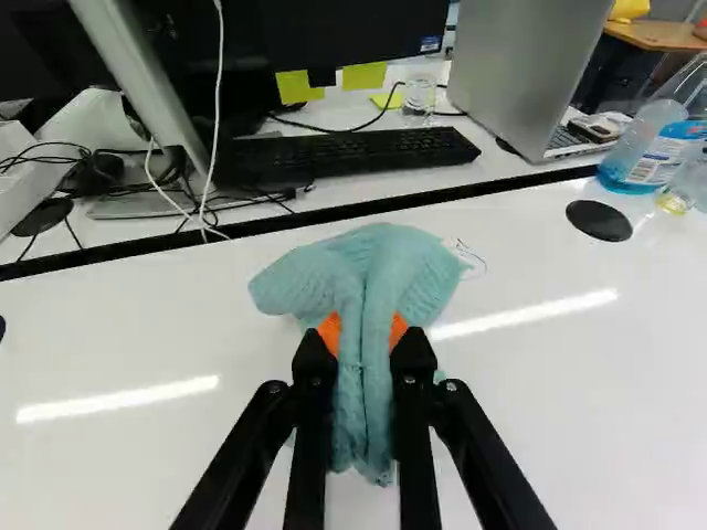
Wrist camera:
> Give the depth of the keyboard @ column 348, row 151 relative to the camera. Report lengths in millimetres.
That's 439 mm.
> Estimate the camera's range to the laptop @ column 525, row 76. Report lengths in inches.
The laptop @ column 525, row 76 sits about 16.5 in away.
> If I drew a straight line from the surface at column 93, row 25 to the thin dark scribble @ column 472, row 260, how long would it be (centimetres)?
It's about 45.9 cm.
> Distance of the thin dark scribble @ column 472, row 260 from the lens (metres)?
Maybe 0.346 m.
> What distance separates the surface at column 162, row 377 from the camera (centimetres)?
The camera is 25.9 cm from the surface at column 162, row 377.
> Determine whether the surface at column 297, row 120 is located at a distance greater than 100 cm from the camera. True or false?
false
